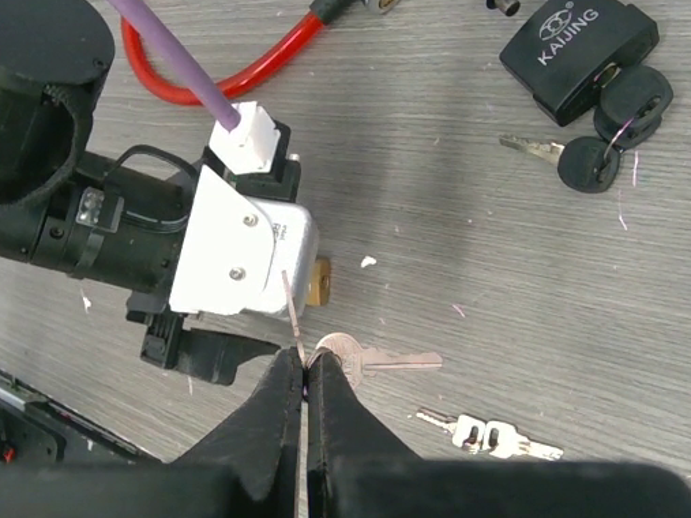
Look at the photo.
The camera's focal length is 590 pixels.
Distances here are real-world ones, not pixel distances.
- Distance, pixel column 443, row 19 to pixel column 449, row 258?
- approx. 13.8 centimetres
- Is the distance from the camera to pixel column 601, row 405 greater than the distance to pixel column 361, row 162? Return a boolean.
- false
- Camera-to-pixel column 449, row 258 range?
- approx. 34.2 centimetres
- Is pixel column 94, row 292 or is pixel column 443, row 19 the farther one from the camera?
- pixel column 94, row 292
